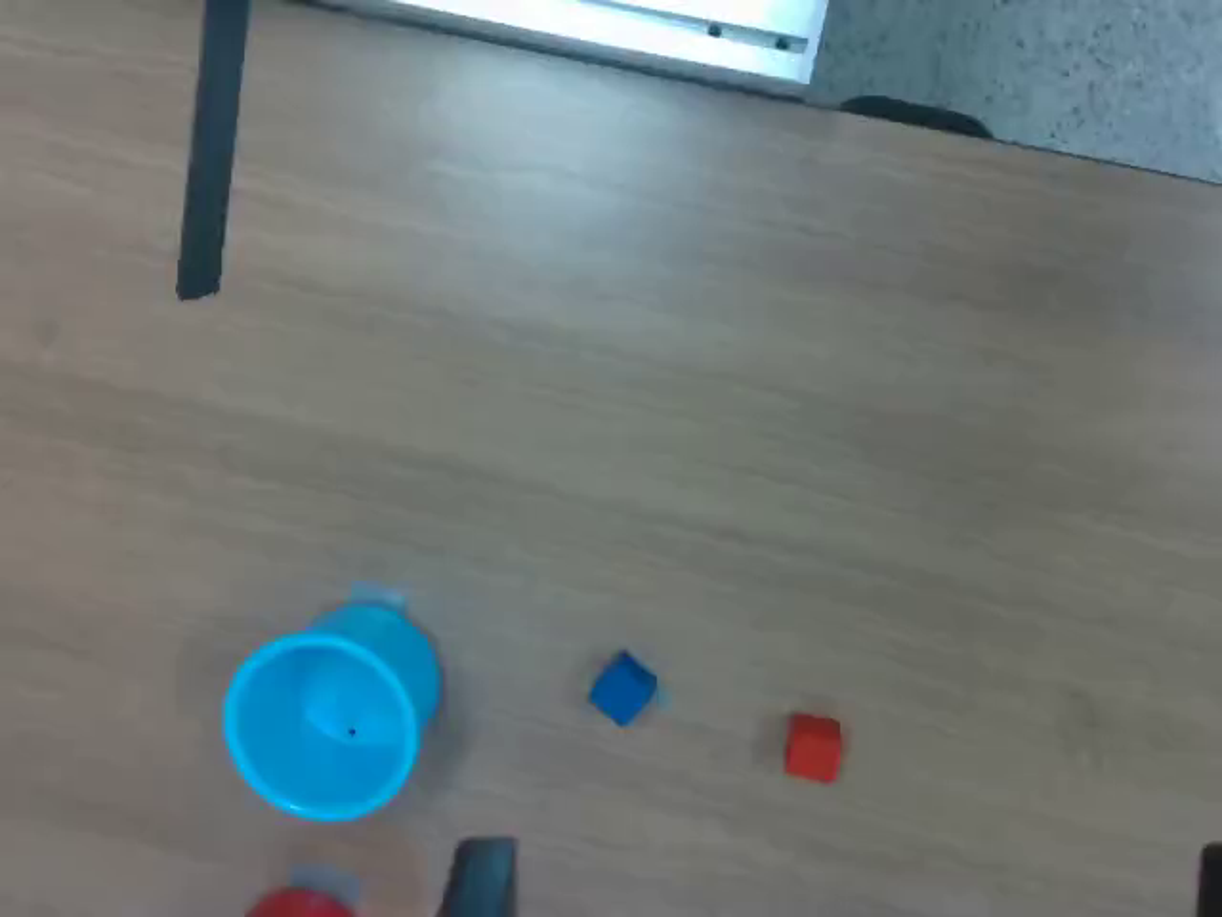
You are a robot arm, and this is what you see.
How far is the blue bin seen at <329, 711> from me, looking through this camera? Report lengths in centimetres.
65.3
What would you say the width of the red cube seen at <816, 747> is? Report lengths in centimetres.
2.9
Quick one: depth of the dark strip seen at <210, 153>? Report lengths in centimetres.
60.5
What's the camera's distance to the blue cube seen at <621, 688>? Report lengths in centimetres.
61.0
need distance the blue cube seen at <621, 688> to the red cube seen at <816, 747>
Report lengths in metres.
0.104
